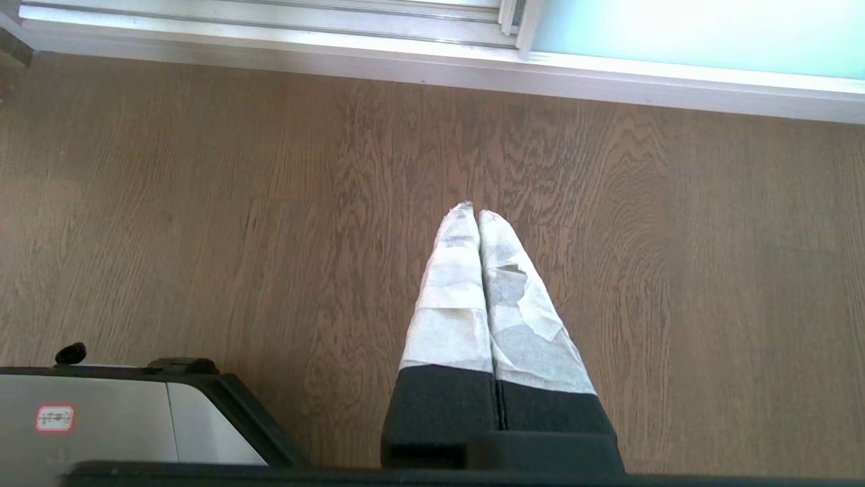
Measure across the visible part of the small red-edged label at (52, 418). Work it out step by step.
Real size ≈ 3.1 cm
Endpoints: (36, 418), (73, 418)
Apparent size = 73 - 36 = 37 px
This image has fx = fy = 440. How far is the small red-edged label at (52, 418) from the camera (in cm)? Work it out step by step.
Depth = focal length × real size / apparent size = 440 × 3.1 / 37 = 36.9 cm
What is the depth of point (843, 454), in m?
0.608
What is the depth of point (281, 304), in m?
0.630
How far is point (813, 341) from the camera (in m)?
0.633
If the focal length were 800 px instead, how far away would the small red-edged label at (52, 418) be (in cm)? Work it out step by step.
Depth = focal length × real size / apparent size = 800 × 3.1 / 37 = 67.0 cm
